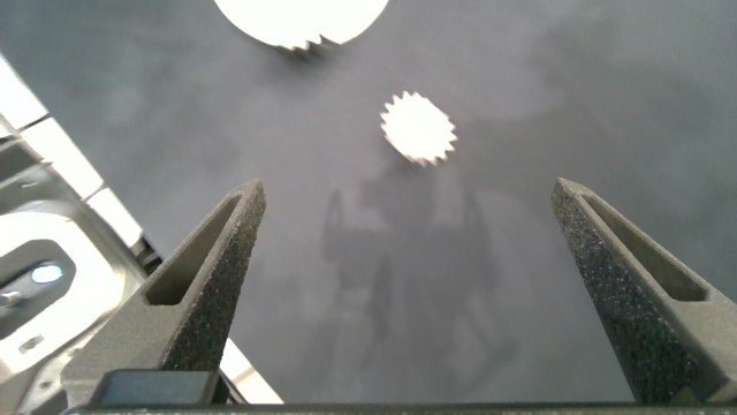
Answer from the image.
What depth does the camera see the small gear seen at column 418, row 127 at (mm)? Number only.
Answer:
272
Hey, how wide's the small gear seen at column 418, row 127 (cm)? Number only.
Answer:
5.8
